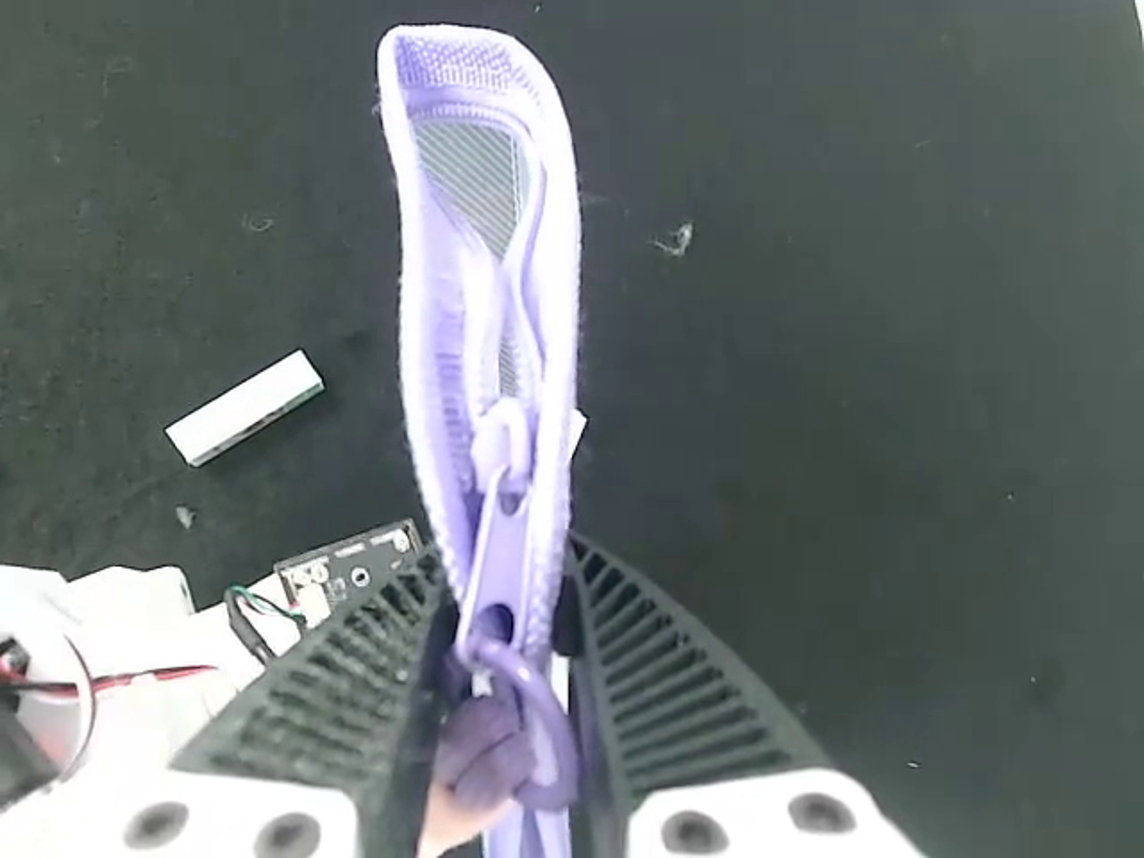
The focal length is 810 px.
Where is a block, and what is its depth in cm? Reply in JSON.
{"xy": [243, 404], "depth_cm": 31.8}
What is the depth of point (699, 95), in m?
0.394
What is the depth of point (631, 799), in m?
0.079
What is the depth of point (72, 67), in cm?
35.0
